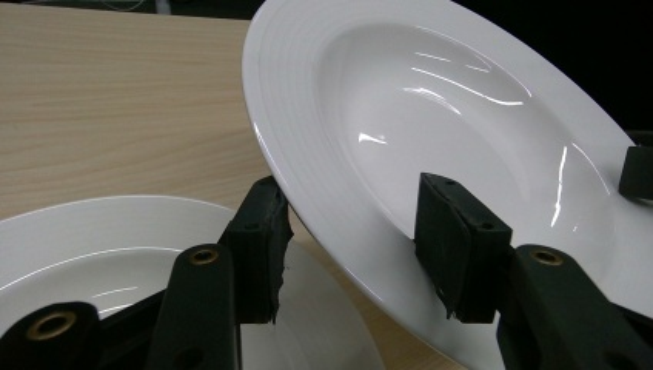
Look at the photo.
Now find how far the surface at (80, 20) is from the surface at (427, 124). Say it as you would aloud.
thirty-eight centimetres
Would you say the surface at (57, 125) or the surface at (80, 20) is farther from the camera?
the surface at (80, 20)
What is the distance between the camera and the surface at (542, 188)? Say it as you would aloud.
eighteen centimetres
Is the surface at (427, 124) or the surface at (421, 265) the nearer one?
the surface at (421, 265)
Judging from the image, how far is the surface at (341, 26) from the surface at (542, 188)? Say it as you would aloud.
thirteen centimetres
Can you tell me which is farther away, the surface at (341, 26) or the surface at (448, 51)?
the surface at (448, 51)
